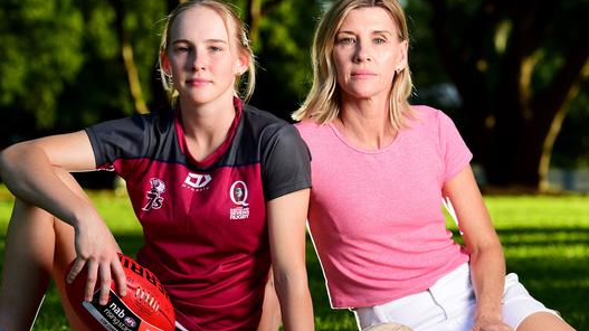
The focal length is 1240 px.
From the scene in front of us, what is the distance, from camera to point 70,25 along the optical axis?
3750 centimetres

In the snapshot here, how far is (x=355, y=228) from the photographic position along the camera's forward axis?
178 inches

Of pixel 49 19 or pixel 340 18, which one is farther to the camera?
pixel 49 19

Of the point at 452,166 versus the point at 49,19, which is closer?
the point at 452,166

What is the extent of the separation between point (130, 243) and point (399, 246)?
925cm

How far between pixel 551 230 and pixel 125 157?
12897 millimetres

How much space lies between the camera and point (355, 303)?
4581mm

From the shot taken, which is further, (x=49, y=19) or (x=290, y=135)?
(x=49, y=19)

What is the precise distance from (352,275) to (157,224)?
76cm

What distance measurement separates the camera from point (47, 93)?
3887cm

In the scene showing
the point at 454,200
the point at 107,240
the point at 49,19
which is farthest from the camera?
the point at 49,19

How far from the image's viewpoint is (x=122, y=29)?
1077 inches

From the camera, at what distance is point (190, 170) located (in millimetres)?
4346

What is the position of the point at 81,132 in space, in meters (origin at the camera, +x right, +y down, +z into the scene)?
(-0.76, -0.12, 4.38)

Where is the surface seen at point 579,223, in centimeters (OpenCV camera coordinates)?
(431, 87, 1880)

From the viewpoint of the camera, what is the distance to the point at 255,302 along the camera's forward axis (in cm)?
448

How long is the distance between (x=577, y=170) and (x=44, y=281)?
148 ft

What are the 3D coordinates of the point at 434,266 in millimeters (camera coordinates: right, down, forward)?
(514, 372, 4556)

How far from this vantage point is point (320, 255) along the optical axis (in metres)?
4.71

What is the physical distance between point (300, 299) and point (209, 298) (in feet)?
1.15

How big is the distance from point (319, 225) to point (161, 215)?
635mm

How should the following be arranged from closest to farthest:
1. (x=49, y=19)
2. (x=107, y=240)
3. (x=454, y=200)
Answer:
1. (x=107, y=240)
2. (x=454, y=200)
3. (x=49, y=19)

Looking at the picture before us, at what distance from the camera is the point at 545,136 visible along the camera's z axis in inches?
1154
